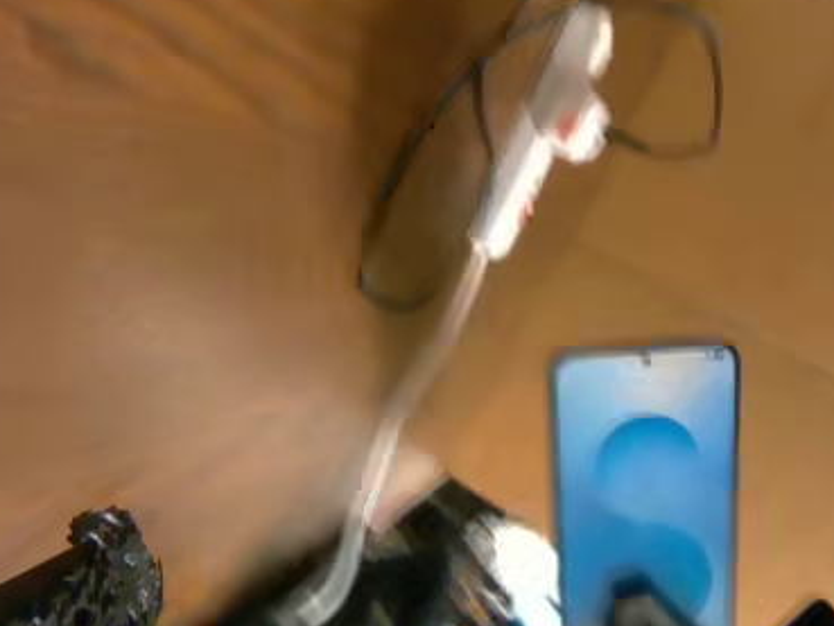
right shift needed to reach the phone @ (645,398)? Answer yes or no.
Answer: Yes
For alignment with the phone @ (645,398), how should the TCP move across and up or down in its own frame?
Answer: Right: 0.05 metres, then down: 0.08 metres
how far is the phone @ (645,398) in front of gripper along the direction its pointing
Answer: 0.18 metres
